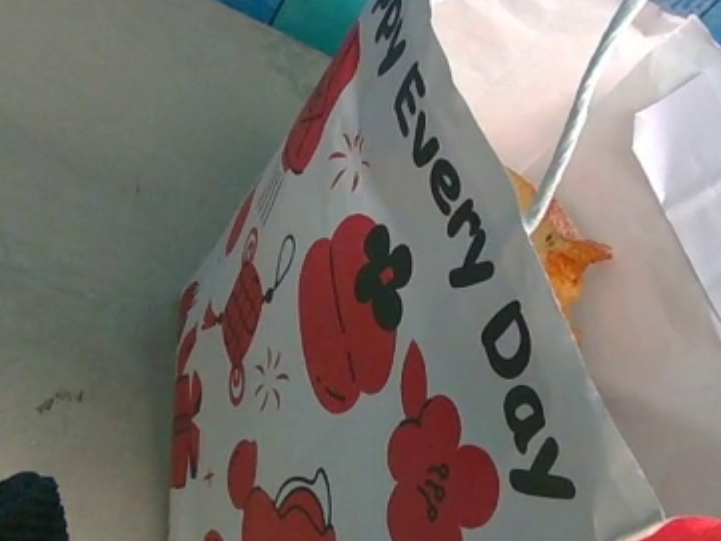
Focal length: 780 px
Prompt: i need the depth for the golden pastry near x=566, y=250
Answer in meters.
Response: 0.313 meters.

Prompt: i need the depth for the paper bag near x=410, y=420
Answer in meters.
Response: 0.194 meters.

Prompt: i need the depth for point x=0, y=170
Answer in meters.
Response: 0.413 meters.

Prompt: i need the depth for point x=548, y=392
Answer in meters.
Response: 0.153 meters.

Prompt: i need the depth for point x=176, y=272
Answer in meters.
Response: 0.432 meters.

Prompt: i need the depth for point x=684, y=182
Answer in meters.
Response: 0.288 meters.

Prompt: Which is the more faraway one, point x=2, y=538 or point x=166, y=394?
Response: Point x=166, y=394.

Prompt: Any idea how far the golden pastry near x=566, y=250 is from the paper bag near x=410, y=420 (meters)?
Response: 0.146 meters.

